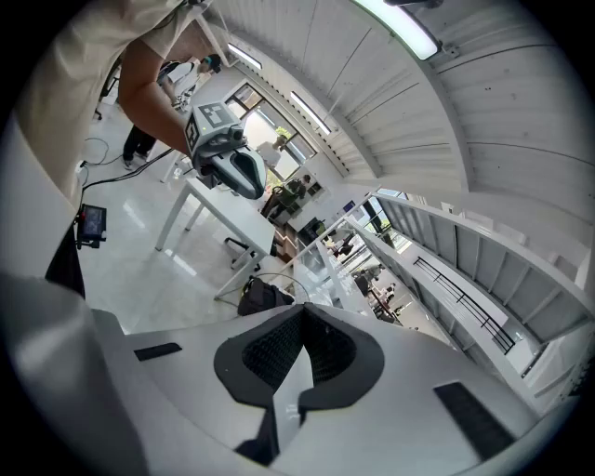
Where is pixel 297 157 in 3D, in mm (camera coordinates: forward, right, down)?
(4410, -243, -2709)

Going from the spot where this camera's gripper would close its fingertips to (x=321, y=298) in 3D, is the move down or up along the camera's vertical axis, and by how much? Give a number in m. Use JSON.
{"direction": "down", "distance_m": 0.633}

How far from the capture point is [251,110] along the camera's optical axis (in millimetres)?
3587

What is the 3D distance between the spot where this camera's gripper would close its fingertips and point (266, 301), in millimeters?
827

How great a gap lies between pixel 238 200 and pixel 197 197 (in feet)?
1.471

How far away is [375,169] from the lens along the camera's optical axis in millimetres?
2636

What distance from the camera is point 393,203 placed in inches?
48.14

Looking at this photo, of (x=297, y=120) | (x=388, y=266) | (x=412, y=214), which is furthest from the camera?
(x=297, y=120)

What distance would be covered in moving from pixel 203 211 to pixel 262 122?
3.948m

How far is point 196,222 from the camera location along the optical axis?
5.302 feet

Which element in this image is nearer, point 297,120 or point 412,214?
point 412,214

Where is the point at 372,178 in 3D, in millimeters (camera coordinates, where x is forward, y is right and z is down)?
(2920, 1574, -1338)

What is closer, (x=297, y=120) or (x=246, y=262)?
(x=246, y=262)

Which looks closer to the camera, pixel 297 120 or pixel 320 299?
pixel 320 299

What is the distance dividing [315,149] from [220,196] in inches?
167.77

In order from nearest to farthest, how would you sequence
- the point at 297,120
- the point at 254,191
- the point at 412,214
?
the point at 254,191 < the point at 412,214 < the point at 297,120

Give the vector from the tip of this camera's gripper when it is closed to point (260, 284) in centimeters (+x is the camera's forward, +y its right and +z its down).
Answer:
(81.6, -29.4, 27.5)

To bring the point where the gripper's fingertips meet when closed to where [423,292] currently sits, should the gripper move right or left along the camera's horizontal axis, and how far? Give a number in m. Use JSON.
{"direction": "right", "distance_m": 0.827}

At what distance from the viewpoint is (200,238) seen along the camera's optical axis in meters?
1.512

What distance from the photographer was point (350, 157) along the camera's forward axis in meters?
3.539

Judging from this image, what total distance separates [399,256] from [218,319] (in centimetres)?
151.6

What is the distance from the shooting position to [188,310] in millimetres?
867

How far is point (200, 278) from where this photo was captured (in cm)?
118.2

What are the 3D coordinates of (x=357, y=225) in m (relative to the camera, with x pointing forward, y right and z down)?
(1.282, 0.507, -0.108)

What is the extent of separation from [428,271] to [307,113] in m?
8.186

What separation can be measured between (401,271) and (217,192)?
5.354ft

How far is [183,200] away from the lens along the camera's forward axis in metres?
0.856
